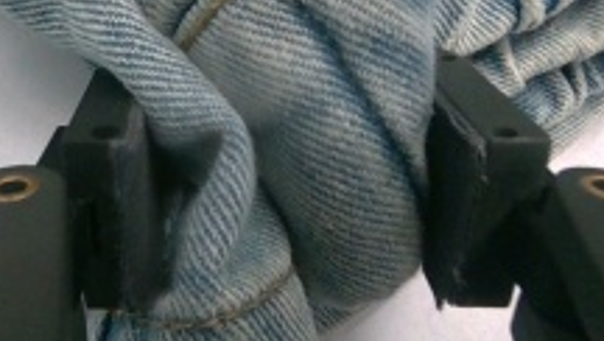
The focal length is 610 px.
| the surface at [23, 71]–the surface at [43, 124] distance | 1.0 centimeters |
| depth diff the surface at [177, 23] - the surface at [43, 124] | -3.8 centimeters |
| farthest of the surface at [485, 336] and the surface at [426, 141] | The surface at [485, 336] |
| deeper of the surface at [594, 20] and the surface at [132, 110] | The surface at [594, 20] |
